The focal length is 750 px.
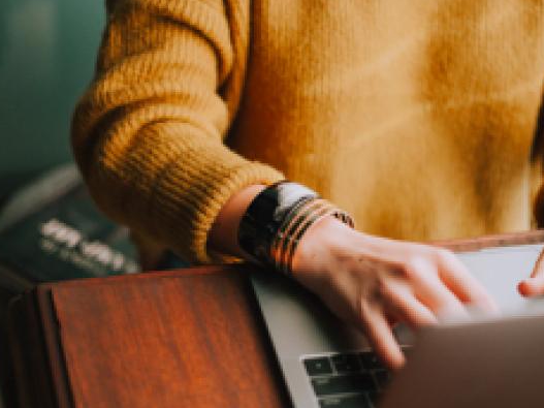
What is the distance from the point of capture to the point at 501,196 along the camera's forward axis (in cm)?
88

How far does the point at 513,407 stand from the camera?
12.8 inches

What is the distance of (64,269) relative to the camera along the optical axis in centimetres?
138

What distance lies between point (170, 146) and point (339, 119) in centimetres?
23

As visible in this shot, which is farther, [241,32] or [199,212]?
[241,32]

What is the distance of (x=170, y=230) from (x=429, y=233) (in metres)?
0.39

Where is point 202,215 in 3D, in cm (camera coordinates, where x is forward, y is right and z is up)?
(57, -5, -1)

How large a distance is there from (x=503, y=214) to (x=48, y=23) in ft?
3.73

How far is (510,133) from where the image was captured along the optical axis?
842 millimetres

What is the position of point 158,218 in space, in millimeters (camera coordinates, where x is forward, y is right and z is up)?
(613, -93, -12)

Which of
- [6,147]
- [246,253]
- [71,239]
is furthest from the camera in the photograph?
[6,147]

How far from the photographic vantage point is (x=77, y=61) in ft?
5.58

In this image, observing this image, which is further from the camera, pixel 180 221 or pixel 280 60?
pixel 280 60

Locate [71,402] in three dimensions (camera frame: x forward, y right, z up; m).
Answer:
(0.43, -0.12, -0.12)

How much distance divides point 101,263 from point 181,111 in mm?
833

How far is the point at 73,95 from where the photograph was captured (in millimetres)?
1731

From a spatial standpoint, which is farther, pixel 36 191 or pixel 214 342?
pixel 36 191

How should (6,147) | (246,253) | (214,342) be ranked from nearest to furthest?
(214,342)
(246,253)
(6,147)

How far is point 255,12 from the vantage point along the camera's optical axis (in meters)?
0.72

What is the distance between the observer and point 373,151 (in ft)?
2.71

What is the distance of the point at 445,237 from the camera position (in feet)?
2.93

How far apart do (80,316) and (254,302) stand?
117 millimetres

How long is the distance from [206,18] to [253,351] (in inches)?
13.1
